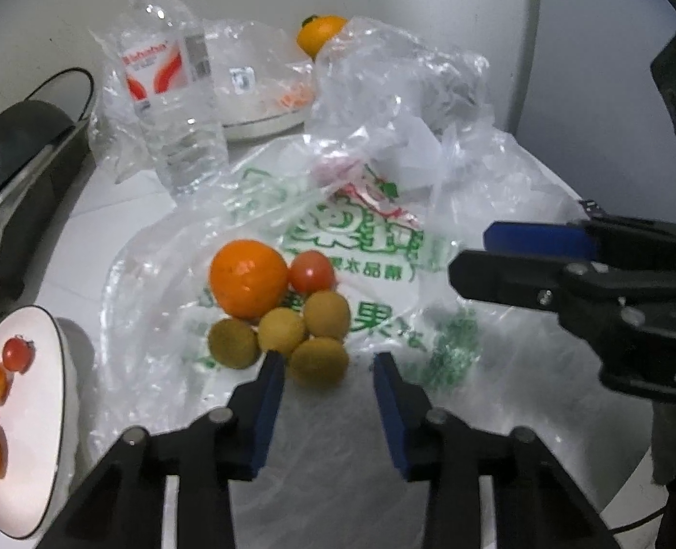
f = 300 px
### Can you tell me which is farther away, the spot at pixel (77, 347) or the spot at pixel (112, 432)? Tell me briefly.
The spot at pixel (77, 347) is the farther one.

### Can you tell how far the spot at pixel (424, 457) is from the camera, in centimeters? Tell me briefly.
The depth is 6 centimeters.

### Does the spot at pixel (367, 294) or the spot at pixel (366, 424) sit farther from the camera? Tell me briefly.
The more distant is the spot at pixel (367, 294).

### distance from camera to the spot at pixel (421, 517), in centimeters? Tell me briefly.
That's 9 centimeters.

